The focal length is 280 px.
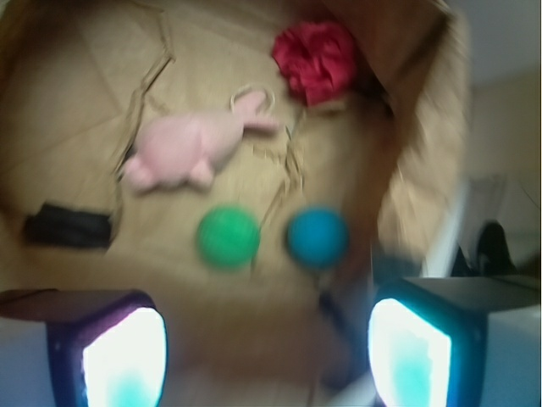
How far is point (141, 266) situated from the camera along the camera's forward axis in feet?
0.623

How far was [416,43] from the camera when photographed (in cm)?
12.5

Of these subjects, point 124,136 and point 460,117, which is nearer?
point 460,117

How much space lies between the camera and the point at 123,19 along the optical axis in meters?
0.181

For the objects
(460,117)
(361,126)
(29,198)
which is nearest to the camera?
(460,117)

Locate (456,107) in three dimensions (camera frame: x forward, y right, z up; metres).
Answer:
(0.111, 0.084, 0.042)

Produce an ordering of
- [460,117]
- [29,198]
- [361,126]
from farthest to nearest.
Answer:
[361,126], [29,198], [460,117]

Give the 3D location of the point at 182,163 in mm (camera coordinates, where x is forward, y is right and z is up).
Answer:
(163, -44, 26)

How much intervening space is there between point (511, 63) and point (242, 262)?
33.6 cm

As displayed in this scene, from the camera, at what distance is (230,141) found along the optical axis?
0.174 metres

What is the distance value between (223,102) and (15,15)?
148 millimetres

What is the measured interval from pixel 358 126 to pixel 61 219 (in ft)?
0.731

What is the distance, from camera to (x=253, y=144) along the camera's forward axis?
20.7 centimetres

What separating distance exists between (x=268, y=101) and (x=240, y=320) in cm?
16.2

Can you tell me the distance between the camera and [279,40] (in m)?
0.197

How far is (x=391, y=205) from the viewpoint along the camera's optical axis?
125 mm

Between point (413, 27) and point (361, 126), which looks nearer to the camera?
point (413, 27)

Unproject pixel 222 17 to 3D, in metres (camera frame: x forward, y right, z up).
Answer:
(0.195, -0.025, 0.137)

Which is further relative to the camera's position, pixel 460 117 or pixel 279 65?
pixel 279 65

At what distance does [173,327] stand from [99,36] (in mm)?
207

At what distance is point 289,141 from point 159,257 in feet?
0.415

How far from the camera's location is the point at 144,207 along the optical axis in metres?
0.190

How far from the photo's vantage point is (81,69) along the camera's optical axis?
0.176 metres
